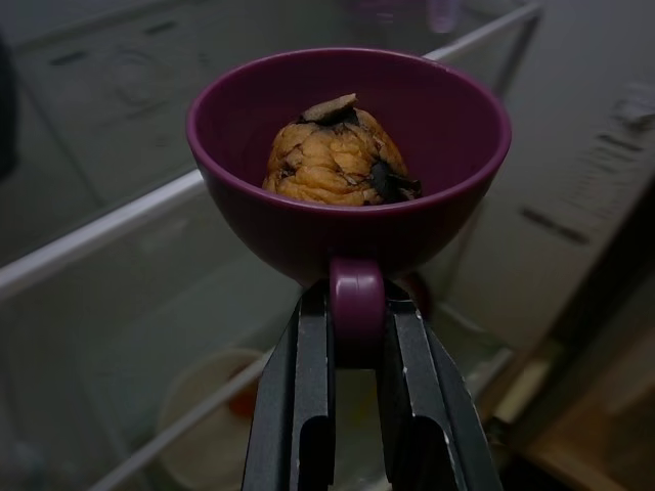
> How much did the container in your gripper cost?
I can't tell from the photo.
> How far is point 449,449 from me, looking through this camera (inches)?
About 2.5 inches
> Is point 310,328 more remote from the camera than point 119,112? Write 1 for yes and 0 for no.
0
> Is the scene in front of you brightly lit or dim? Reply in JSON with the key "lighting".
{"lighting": "dim"}
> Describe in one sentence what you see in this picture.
A dark gripper holds a purple cup-like bowl by its handle, with a wrinkled orange-brown item inside, in front of what looks like the inside of a refrigerator.
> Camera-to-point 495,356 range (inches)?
About 21.0 inches
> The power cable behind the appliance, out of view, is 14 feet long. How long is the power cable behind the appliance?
14 feet
